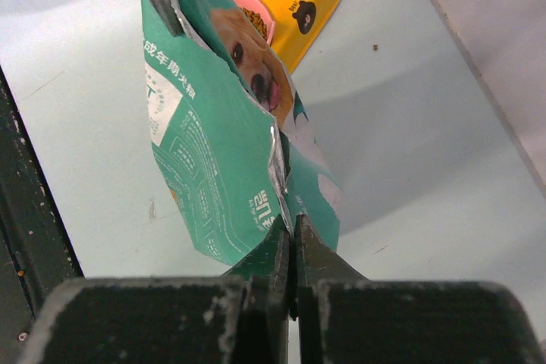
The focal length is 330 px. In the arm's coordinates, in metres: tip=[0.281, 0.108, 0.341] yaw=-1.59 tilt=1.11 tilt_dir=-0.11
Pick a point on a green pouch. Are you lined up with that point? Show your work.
Green pouch: at (245, 171)
Spot straight below the gripper: (257, 245)
Offset right in the image ≈ -0.022 m
Offset up in the image ≈ 0.031 m
Image right, in the arm's axes = (cos(yaw), sin(yaw)) = (cos(-1.59), sin(-1.59)) = (-0.019, -1.000)
Image up, in the arm's axes = (-sin(yaw), cos(yaw)) = (1.000, -0.019)
Move = offset right × image right + offset up × image up = -0.022 × (-0.019, -1.000) + 0.031 × (1.000, -0.019) = (0.031, 0.021) m
Goal = tip + move = (0.281, 0.108) + (0.031, 0.021) = (0.312, 0.129) m
Distance to move = √(0.031² + 0.021²) = 0.037 m
Lined up (within 0.02 m)? 0.037 ≥ 0.02, so no
